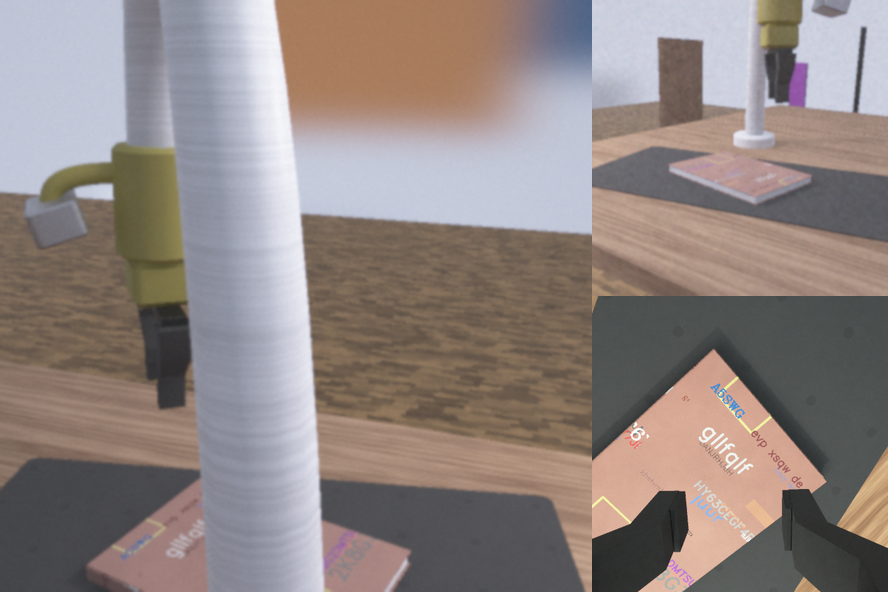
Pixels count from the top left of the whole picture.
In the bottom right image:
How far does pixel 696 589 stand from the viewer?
0.289 metres

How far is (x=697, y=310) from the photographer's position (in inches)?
8.92

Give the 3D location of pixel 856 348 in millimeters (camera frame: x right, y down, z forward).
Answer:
(86, -70, 228)

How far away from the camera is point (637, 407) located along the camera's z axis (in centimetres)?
24.7

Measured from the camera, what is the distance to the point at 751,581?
28.4 centimetres

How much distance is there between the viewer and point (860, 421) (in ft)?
0.794

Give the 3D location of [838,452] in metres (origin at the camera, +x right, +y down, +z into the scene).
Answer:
(0.080, 0.007, 0.249)

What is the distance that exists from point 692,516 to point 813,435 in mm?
118

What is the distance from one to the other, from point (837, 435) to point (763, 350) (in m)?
0.088

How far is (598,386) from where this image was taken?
24.4cm

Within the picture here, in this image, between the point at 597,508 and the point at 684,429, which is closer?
the point at 684,429

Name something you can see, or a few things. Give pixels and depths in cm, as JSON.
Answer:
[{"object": "book", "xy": [698, 458], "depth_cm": 24.4}]

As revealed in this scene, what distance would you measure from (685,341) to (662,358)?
0.071 ft

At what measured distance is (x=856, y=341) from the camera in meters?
0.227

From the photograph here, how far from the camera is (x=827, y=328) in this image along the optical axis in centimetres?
22.5

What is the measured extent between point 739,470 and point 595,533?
131mm
